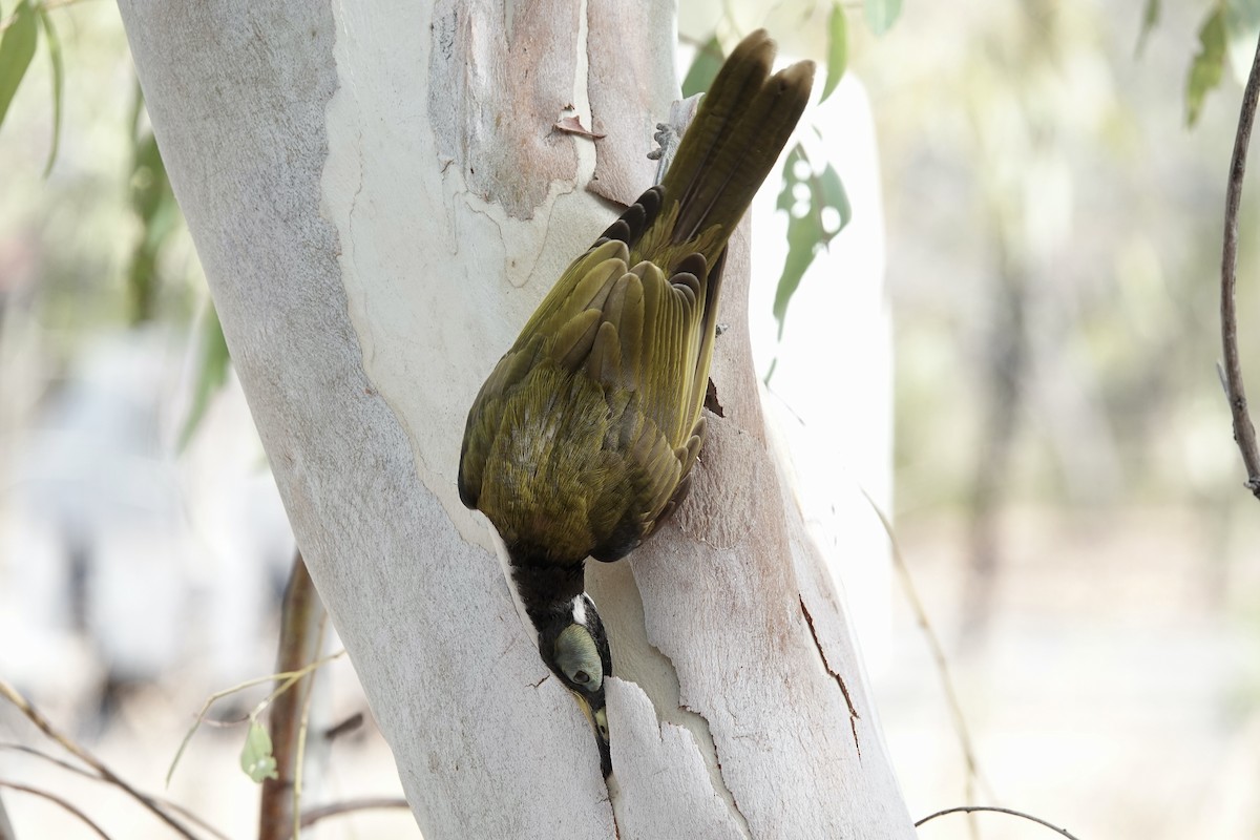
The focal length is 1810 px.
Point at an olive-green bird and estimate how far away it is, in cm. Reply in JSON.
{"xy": [620, 373], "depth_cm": 68.5}
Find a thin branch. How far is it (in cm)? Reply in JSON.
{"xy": [935, 656], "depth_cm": 78.2}
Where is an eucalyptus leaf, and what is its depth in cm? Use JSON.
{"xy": [806, 222], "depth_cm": 82.0}
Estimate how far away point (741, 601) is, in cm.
61.4
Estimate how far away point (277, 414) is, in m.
0.636
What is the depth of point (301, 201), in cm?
62.9
